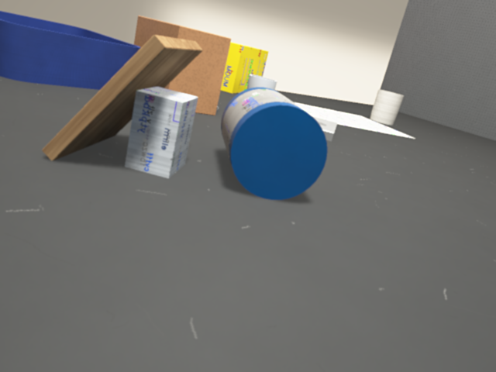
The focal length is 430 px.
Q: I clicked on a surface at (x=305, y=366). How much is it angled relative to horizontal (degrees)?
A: 0 deg
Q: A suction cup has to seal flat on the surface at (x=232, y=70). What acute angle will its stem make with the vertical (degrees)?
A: 89 deg
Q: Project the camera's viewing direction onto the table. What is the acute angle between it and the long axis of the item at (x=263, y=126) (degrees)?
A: 12 deg
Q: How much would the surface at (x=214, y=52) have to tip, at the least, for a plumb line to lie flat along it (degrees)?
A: 0 deg
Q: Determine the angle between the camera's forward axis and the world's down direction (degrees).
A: 72 deg
